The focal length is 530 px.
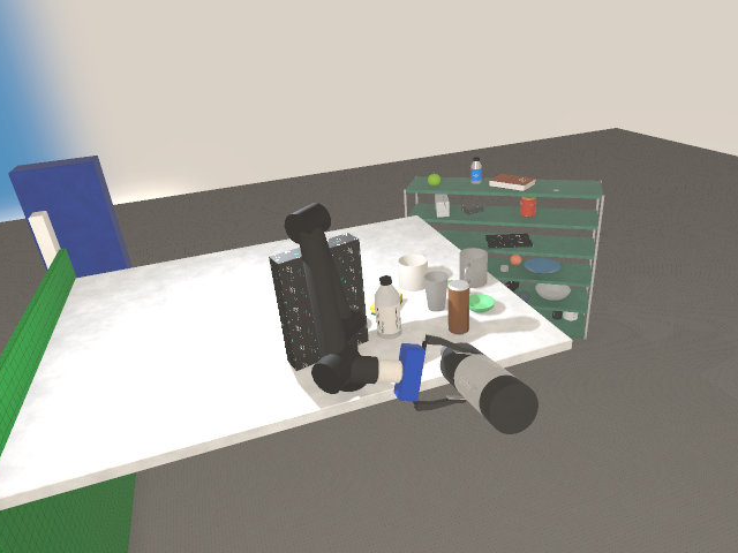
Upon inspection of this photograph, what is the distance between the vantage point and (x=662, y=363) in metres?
2.366

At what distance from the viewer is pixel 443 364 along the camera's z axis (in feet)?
3.445

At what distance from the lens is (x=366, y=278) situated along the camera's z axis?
1.648 metres

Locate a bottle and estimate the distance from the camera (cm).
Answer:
(490, 389), 86.1 cm

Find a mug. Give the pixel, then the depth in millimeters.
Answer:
(412, 274), 1521 millimeters

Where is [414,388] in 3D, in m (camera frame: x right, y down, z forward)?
(0.083, 0.205, 0.955)

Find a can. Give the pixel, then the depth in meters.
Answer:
(458, 307), 1.280 meters

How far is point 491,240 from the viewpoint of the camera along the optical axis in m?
2.615

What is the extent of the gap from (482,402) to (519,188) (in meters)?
1.719

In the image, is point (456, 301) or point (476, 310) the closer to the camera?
point (456, 301)

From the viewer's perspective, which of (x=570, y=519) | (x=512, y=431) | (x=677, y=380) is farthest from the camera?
(x=677, y=380)

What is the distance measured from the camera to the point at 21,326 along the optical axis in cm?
132.0

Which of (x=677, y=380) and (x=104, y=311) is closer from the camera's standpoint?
(x=104, y=311)

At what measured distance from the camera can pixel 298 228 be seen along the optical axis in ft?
3.371

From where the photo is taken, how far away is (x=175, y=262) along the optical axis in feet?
6.160

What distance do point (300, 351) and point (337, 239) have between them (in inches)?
10.85

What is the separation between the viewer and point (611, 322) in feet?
8.865

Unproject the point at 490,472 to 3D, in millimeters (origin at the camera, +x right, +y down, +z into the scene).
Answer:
(441, 714, 1895)

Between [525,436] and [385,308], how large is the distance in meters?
1.091

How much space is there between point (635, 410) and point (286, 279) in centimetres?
168.6
